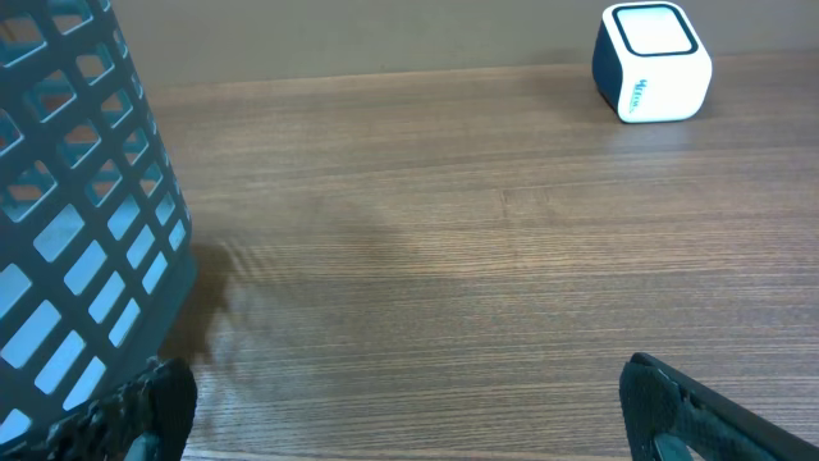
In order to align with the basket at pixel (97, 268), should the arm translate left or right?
Left
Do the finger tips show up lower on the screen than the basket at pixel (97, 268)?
Yes
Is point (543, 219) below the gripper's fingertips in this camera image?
No
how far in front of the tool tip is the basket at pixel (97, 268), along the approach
105 mm
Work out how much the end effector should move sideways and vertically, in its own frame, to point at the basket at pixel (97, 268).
155 mm left / 35 mm down
